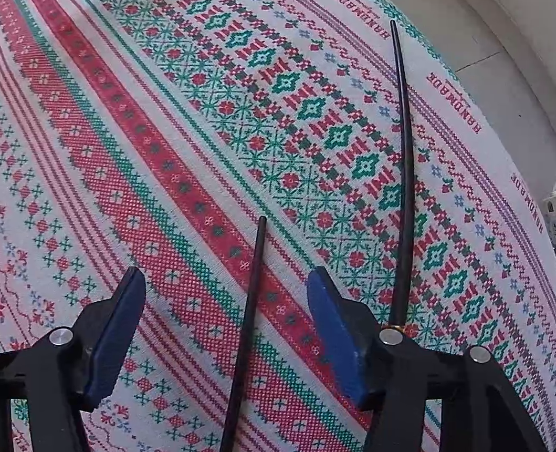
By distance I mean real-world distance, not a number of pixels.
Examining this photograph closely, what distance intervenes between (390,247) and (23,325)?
0.181m

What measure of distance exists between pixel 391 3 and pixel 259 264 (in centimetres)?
17.4

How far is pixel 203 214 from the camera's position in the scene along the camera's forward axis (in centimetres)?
13.4

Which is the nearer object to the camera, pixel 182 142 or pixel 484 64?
pixel 182 142

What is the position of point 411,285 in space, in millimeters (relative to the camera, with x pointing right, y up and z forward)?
(62, -28, 138)

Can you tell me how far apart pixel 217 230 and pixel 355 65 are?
0.349ft

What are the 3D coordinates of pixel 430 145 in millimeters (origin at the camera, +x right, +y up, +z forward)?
(77, 37, 145)

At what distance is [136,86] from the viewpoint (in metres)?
0.139

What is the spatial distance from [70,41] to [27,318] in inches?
6.10

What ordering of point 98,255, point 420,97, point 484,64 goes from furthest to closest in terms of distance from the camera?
point 484,64
point 420,97
point 98,255

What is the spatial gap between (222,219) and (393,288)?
81 mm

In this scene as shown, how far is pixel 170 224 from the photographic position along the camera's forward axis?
5.23 inches

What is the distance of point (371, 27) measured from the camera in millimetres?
152

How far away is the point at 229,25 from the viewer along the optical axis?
146mm

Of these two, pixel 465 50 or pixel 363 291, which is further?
pixel 465 50

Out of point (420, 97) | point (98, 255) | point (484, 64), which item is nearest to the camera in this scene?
point (98, 255)

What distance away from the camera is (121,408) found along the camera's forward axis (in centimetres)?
12.1

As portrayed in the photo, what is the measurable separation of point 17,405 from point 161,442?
0.087m

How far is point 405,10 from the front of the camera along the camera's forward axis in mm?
462

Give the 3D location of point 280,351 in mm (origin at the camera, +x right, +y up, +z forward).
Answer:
(2, -53, 130)

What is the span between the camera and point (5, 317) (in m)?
0.120

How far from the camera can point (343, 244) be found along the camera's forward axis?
137 mm

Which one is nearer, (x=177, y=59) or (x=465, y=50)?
(x=177, y=59)
